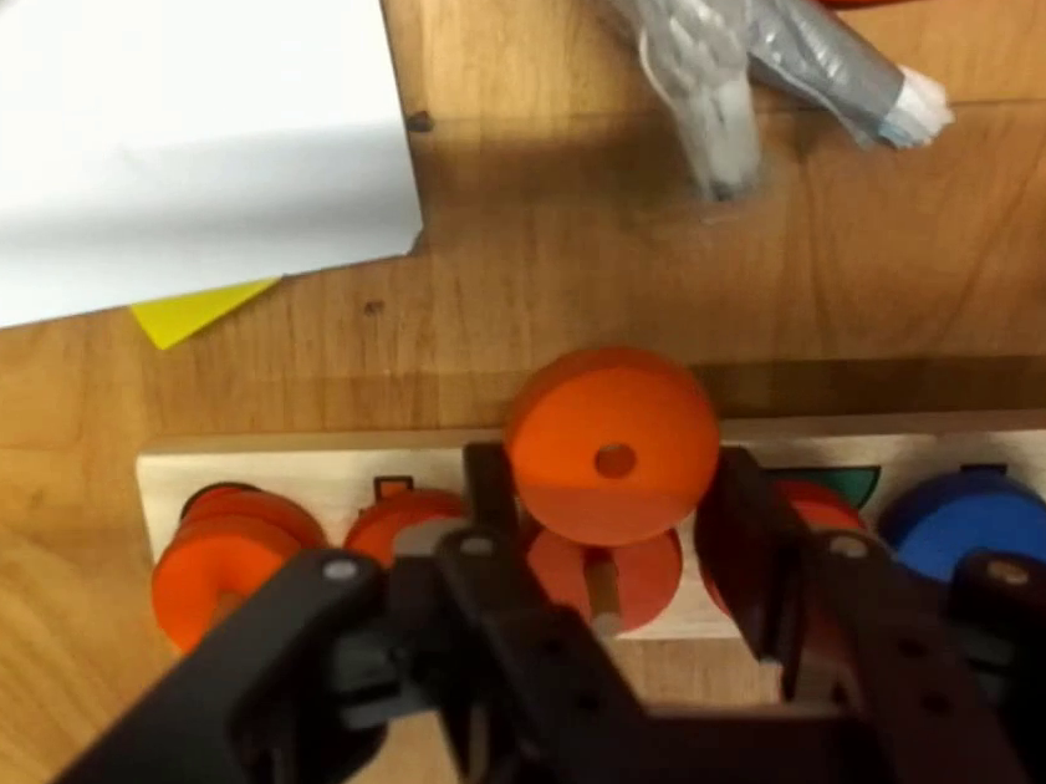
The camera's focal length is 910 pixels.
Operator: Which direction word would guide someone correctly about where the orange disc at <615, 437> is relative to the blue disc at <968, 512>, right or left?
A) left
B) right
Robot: A
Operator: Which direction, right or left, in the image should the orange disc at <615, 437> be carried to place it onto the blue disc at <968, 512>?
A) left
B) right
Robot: B
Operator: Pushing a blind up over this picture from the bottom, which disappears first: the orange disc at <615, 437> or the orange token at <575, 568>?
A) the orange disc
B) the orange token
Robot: B
